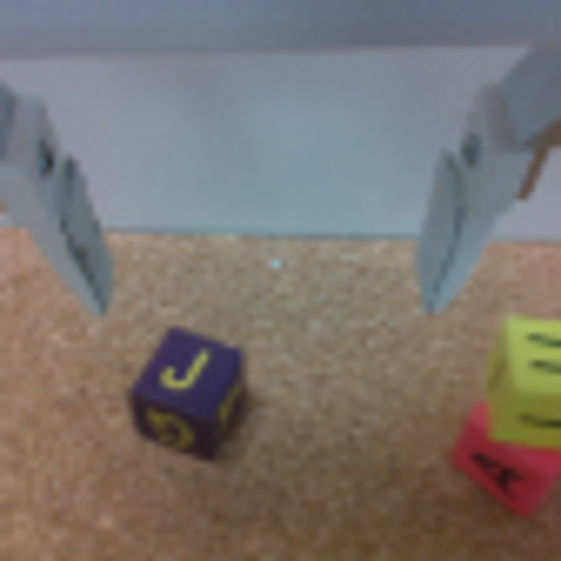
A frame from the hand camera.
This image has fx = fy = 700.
<question>Report the depth value at the pink block. Tell me briefly. Write null for anything that's not in the picture.</question>
<answer>It's 25.8 cm away.</answer>
<question>Where in the image do you see a dark cube, and how far from the camera (in cm)? Write null for anything that's not in the picture.</question>
<answer>(183, 390), 27.1 cm</answer>
<question>Distance of the yellow block from camera < 54 cm? Write null for anything that's not in the picture.</question>
<answer>yes</answer>
